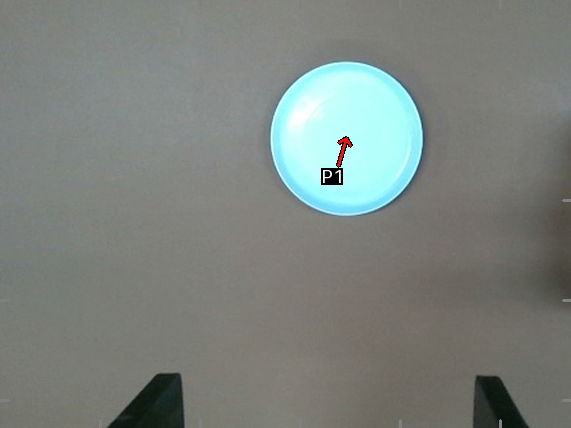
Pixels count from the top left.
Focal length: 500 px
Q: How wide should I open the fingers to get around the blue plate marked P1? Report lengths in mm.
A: 186 millimetres
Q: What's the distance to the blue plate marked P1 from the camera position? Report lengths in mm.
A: 616 millimetres
